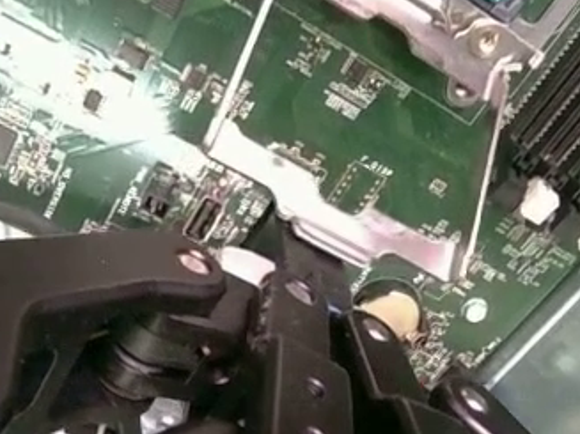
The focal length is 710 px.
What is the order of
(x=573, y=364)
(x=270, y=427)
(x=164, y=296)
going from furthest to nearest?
(x=573, y=364) → (x=164, y=296) → (x=270, y=427)

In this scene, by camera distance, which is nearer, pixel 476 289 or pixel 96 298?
pixel 96 298

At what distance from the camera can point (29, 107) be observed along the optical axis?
183 mm

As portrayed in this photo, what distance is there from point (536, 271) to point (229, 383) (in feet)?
0.441

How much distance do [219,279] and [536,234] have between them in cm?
12.0

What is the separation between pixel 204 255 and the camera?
0.403 ft

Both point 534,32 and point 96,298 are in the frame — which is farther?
point 534,32

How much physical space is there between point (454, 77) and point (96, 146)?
0.310 ft

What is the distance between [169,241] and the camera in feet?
0.390

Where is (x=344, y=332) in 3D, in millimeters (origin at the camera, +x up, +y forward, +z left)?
(-23, 138, -11)

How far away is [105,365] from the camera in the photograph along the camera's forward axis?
106 millimetres

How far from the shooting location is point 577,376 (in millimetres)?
207

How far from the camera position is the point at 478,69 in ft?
0.597

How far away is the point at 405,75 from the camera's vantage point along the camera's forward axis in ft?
0.606

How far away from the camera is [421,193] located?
7.86 inches

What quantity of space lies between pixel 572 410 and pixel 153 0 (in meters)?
0.167

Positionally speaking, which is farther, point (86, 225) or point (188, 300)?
point (86, 225)

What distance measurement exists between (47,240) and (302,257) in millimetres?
61

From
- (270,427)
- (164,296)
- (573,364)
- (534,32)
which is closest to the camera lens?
(270,427)

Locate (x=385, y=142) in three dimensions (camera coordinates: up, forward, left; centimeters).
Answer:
(1.9, 19.2, -2.5)

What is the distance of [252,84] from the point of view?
18.4 cm

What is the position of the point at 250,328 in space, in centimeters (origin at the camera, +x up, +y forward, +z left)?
(-1.9, 11.9, 0.7)
